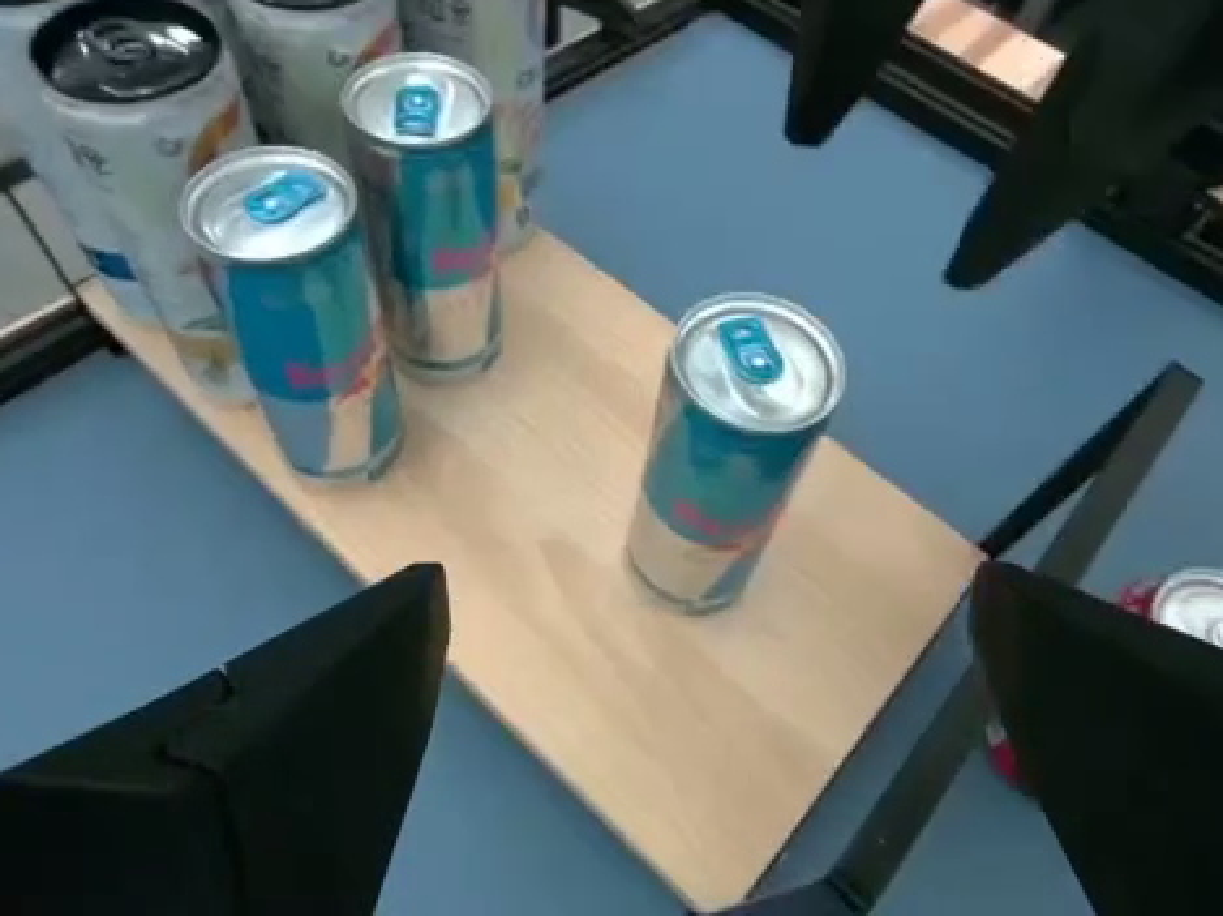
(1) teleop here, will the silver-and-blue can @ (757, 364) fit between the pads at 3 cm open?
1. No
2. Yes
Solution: 1
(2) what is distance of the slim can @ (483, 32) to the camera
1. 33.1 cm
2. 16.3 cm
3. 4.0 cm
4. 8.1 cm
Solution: 1
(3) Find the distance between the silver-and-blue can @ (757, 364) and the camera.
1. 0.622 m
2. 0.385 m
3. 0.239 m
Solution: 3
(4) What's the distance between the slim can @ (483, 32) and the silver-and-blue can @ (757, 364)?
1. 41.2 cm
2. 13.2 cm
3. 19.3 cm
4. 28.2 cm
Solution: 3
